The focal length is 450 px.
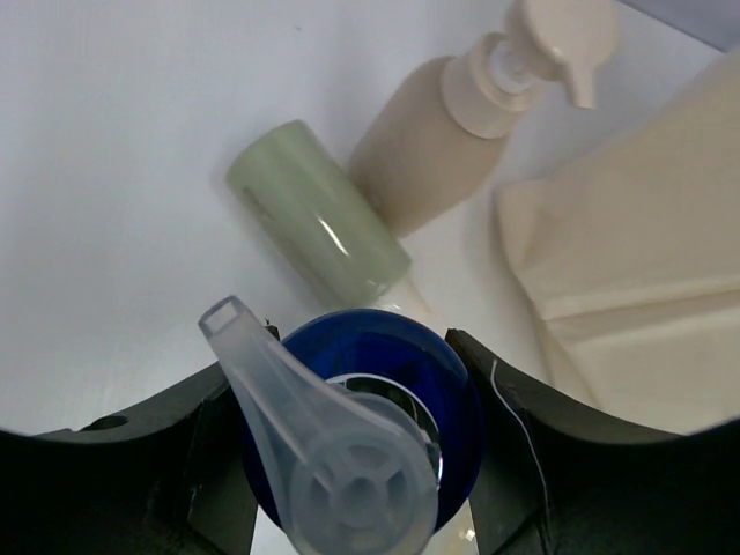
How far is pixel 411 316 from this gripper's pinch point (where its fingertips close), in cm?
14.8

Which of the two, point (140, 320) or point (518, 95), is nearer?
point (518, 95)

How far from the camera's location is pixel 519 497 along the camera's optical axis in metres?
0.079

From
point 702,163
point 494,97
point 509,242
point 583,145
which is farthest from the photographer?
point 583,145

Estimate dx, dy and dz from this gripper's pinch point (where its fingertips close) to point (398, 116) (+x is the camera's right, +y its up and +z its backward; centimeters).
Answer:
(1.7, 11.6, -11.3)

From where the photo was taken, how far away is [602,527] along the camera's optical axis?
5.7 centimetres

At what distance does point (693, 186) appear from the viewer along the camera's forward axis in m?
0.252

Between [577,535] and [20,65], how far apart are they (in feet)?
1.271

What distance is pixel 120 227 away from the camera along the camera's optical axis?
295 mm

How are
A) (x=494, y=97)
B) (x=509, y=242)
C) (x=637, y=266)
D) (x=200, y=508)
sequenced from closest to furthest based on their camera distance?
1. (x=200, y=508)
2. (x=494, y=97)
3. (x=637, y=266)
4. (x=509, y=242)

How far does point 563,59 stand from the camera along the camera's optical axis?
0.564ft

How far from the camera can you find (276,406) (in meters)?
0.082

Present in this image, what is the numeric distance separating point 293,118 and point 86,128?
14.2cm

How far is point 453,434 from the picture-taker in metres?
0.100

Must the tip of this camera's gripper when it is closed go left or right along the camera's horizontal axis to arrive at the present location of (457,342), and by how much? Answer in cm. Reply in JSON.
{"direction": "right", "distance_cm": 2.7}

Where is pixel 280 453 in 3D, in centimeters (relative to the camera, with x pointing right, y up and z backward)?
(-1.7, -3.1, -8.2)

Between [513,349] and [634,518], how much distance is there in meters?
0.345

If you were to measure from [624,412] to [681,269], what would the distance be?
0.113 m

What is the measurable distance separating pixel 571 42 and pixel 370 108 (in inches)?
8.78

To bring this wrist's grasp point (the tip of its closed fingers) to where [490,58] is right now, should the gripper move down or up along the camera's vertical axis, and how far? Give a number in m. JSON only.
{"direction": "up", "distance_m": 0.121}

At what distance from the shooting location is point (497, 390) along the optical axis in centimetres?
9.3

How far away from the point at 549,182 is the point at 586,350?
0.521 feet

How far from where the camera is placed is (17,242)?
27.4 centimetres

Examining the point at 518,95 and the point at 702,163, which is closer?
the point at 518,95

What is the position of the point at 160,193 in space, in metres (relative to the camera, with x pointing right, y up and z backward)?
(-0.145, 0.060, -0.307)

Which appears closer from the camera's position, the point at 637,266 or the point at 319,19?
the point at 637,266

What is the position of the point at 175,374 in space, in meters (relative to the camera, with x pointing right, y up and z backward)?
(-0.128, -0.060, -0.291)
